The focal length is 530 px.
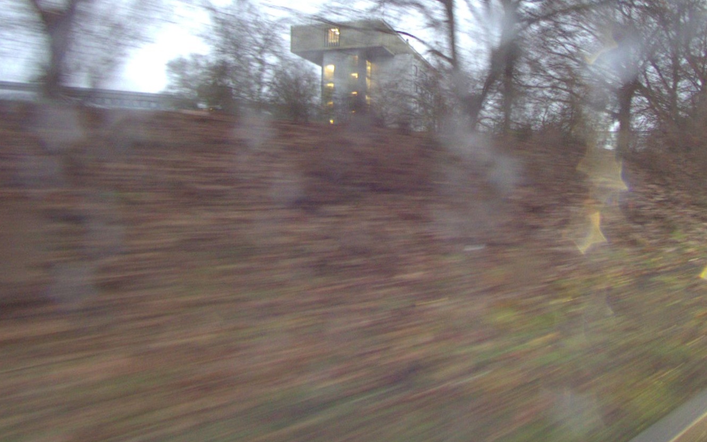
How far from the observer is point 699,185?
1402cm

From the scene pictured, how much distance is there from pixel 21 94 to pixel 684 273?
28.5 feet

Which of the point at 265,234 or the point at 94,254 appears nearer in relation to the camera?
the point at 94,254

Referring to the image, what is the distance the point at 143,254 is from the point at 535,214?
6106 millimetres

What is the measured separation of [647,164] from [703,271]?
8863 millimetres

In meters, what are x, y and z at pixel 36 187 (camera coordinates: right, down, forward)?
(-3.10, -0.33, 5.29)

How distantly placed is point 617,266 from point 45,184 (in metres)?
6.78

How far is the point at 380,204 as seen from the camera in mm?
7127

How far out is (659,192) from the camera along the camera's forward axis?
39.2 feet

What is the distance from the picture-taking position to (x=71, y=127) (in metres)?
6.33

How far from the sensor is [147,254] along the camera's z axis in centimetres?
484

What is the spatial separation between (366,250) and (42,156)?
3.53 meters

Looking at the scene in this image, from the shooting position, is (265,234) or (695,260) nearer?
(265,234)

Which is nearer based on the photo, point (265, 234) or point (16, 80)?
point (265, 234)

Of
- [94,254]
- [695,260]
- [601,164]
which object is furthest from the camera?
[601,164]

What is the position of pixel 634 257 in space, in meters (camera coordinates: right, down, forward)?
(3.97, 0.50, 7.34)

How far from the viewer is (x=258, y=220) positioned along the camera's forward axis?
5.76m

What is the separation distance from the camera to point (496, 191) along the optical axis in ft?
27.3

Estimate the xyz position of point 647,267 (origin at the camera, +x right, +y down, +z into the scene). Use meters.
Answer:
(3.98, 0.61, 7.03)

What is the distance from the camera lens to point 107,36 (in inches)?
268

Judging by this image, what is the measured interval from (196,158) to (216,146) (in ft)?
1.55

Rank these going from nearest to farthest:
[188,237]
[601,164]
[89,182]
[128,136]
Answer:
[188,237] < [89,182] < [128,136] < [601,164]

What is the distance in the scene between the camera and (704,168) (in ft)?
55.7
